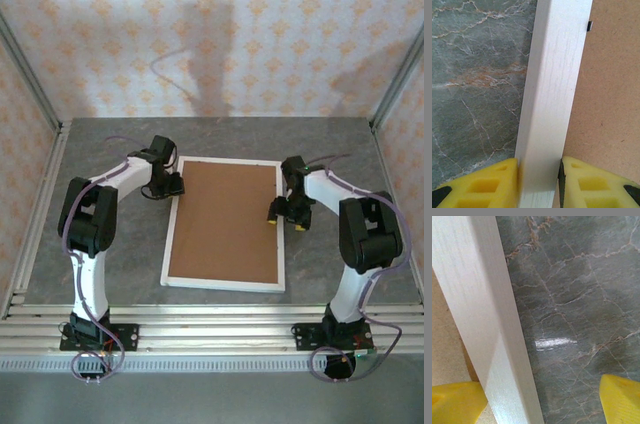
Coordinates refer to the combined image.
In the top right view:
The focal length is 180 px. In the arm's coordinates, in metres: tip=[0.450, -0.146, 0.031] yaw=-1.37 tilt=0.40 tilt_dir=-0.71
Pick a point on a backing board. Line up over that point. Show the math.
Backing board: pixel (622, 104)
Spot straight below the gripper: (541, 165)
Gap right in the picture ≈ 0.062 m
Gap up in the picture ≈ 0.025 m
Picture right, in the arm's axes = (cos(yaw), sin(yaw)) = (cos(-1.37), sin(-1.37)) = (0.199, -0.980)
Picture up, in the arm's axes = (-sin(yaw), cos(yaw)) = (0.980, 0.199)
Move = gap right · picture right + gap up · picture up = 0.062 · (0.199, -0.980) + 0.025 · (0.980, 0.199) = (0.037, -0.056) m
Goal = tip + move = (0.450, -0.146) + (0.037, -0.056) = (0.487, -0.202) m
Length of the move = √(0.037² + (-0.056)²) = 0.067 m
Lined up to begin with (within 0.02 m)? 0.067 ≥ 0.02, so no
